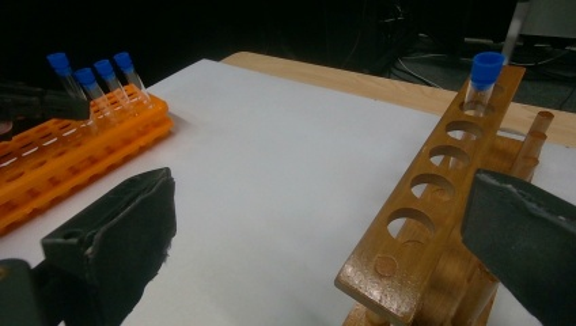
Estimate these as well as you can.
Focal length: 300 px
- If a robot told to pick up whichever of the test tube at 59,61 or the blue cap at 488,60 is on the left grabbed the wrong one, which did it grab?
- The blue cap
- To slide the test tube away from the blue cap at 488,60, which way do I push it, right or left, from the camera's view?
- Left
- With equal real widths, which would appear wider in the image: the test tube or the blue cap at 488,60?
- The blue cap
